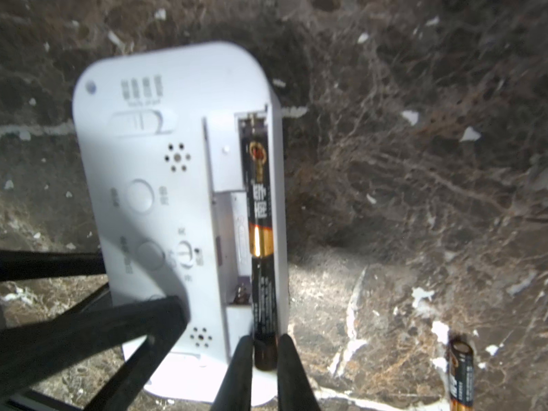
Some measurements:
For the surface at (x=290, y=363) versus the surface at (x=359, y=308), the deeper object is the surface at (x=359, y=308).
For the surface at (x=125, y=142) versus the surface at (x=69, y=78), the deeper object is the surface at (x=69, y=78).
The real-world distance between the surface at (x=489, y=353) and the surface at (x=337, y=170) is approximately 130 mm.
